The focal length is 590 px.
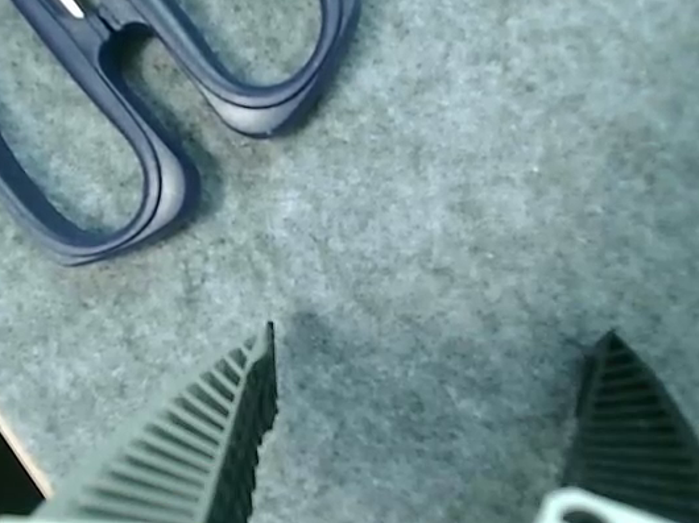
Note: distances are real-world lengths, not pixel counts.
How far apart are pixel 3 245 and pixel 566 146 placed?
0.12 meters

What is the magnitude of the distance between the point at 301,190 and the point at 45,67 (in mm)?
57

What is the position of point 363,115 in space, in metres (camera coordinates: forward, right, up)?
(0.112, 0.003, 0.028)

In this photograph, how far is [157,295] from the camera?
0.12 m

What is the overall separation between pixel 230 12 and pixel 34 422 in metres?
0.10

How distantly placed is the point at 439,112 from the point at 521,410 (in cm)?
6.0

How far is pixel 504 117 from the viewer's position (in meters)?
0.11

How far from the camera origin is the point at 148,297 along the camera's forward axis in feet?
0.40

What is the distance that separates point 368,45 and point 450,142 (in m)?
0.02

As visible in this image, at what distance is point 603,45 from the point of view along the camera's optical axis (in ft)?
0.35

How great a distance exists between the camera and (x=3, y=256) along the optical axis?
125 millimetres

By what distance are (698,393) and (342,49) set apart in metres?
0.09

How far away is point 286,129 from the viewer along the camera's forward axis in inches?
4.21

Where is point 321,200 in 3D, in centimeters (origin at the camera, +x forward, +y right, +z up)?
(11.5, -0.6, 1.2)

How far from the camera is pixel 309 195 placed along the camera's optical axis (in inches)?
4.55

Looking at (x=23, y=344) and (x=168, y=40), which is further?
(x=23, y=344)

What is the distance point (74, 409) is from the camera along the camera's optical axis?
0.424 feet

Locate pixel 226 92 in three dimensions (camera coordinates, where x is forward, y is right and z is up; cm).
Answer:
(10.5, -2.2, 3.0)

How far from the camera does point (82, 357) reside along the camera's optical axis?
12.7cm
